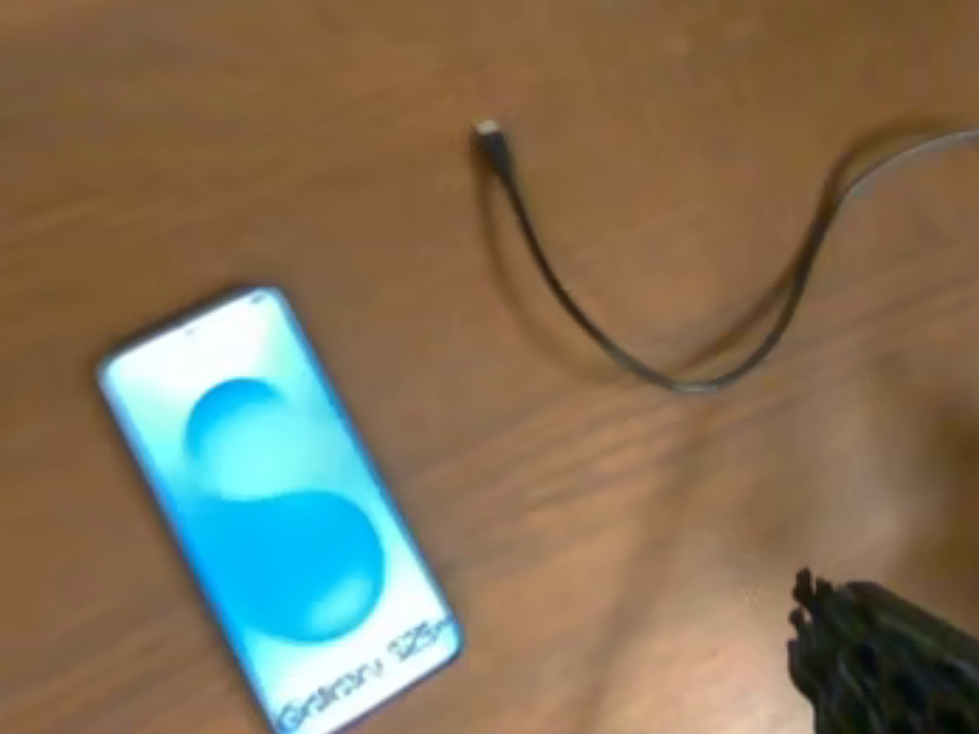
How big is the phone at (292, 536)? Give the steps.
Actual size ≈ 15.8 cm
Edge pixels: (181, 320), (378, 702)
Apparent size = √((378 - 181)² + (702 - 320)²) = 430 px
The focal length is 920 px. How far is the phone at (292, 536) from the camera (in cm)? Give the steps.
Distance = focal length × actual size / apparent size = 920 × 15.8 / 430 = 33.8 cm
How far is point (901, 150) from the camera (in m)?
0.442
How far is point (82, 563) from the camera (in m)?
0.330
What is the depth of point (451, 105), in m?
0.404
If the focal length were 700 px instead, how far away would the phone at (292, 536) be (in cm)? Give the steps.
Distance = focal length × actual size / apparent size = 700 × 15.8 / 430 = 25.7 cm
